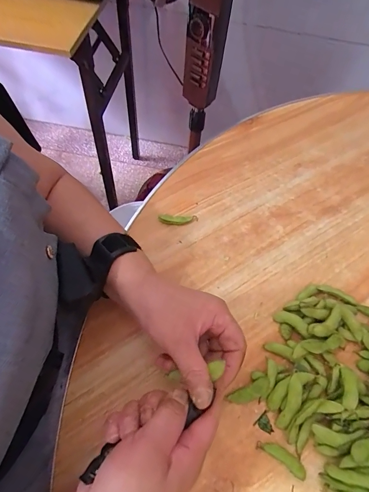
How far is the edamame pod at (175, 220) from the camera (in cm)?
43.2
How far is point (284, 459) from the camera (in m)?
0.299
